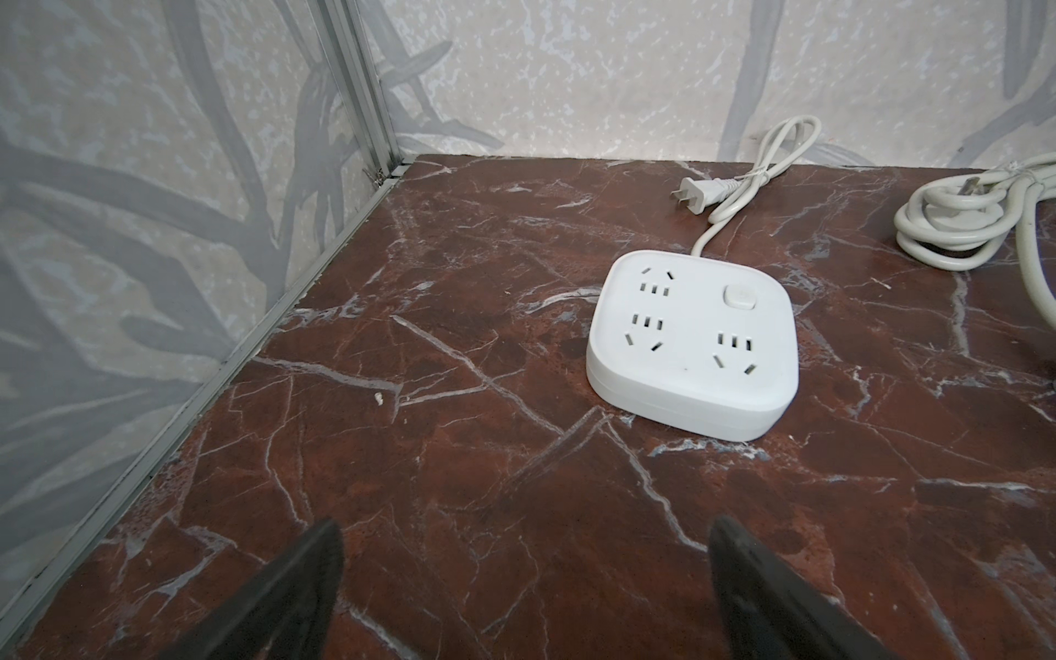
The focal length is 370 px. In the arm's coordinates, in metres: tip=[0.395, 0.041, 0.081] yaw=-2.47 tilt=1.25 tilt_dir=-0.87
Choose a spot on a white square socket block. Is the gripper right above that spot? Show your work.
White square socket block: pixel (694, 348)
Going straight down, the gripper lands at: (537, 606)
Gap right in the image ≈ 0.081 m
Gap up in the image ≈ 0.091 m
Image right, in the arm's axes = (cos(yaw), sin(yaw)) = (cos(-2.47), sin(-2.47)) = (-0.783, -0.622)
Image up, in the arm's axes = (-sin(yaw), cos(yaw)) = (0.622, -0.783)
Move = gap right × image right + gap up × image up = 0.081 × (-0.783, -0.622) + 0.091 × (0.622, -0.783) = (-0.007, -0.122) m
Target = tip + move = (0.395, 0.041) + (-0.007, -0.122) = (0.388, -0.081) m
Length of the move = √((-0.007)² + (-0.122)²) = 0.122 m
Lined up (within 0.02 m)? 0.122 ≥ 0.02, so no
